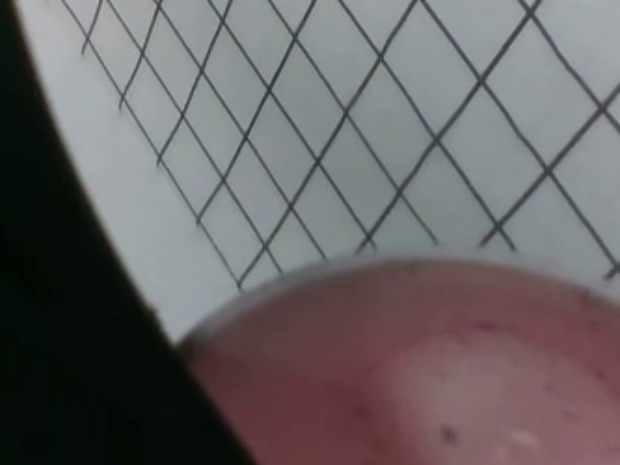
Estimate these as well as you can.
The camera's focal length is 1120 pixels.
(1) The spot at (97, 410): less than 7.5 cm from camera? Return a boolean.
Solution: False
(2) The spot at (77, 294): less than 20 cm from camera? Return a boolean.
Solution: True
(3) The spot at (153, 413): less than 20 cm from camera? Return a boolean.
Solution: True
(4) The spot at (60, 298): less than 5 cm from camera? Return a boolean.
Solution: False
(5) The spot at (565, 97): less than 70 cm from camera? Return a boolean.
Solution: True
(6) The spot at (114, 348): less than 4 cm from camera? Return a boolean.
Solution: False
